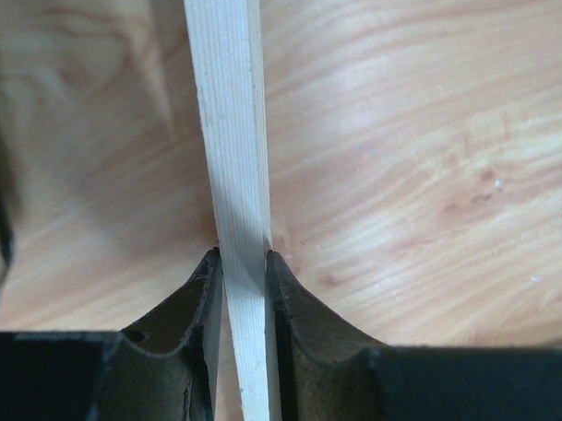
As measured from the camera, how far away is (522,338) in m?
0.250

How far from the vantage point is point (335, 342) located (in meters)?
0.072

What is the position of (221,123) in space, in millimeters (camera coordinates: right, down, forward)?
(-18, -26, 117)

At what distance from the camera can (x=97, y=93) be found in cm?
11.2

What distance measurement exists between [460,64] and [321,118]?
5.0cm

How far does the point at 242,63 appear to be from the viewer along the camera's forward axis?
111 mm

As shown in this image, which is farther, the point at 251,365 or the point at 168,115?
the point at 251,365

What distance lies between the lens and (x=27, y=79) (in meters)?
0.105

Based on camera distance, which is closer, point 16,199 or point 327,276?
point 16,199

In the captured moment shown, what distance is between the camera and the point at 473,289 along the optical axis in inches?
8.30

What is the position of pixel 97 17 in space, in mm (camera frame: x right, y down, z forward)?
(-49, -52, 102)

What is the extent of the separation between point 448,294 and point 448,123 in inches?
3.78

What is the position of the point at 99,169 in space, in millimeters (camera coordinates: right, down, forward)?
(-59, -14, 125)

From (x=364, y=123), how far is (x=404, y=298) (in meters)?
0.100

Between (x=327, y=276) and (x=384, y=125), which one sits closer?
(x=384, y=125)

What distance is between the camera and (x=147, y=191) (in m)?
0.134

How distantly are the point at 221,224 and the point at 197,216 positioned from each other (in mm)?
18

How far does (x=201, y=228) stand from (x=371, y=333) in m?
0.114

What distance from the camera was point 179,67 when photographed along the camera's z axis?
4.53 inches

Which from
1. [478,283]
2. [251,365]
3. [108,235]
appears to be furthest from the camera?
[478,283]

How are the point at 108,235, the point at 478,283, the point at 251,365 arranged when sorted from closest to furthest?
the point at 108,235
the point at 251,365
the point at 478,283

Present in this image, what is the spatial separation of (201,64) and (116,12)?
26mm

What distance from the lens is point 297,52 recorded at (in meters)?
0.122
